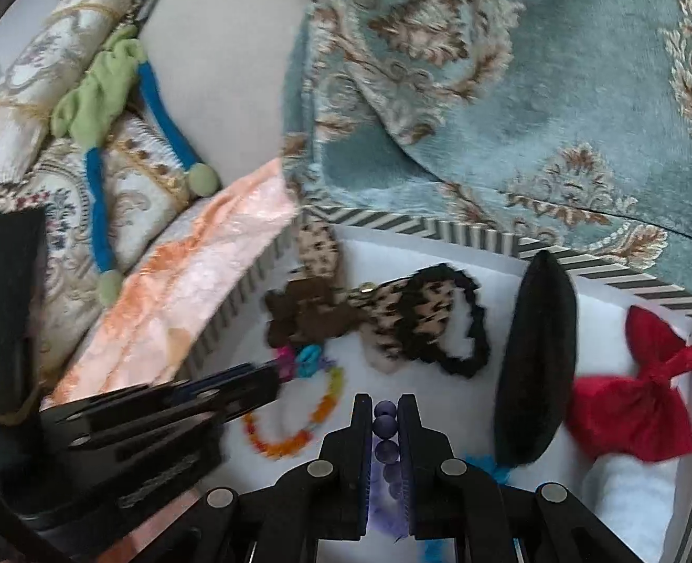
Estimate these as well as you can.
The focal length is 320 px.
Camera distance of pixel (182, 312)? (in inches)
13.1 in

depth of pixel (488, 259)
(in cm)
20.6 cm

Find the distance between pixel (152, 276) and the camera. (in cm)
39.1 cm

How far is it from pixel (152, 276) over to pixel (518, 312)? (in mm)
432 mm

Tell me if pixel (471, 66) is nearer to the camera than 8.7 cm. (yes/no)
no

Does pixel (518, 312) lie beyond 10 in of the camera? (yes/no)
no

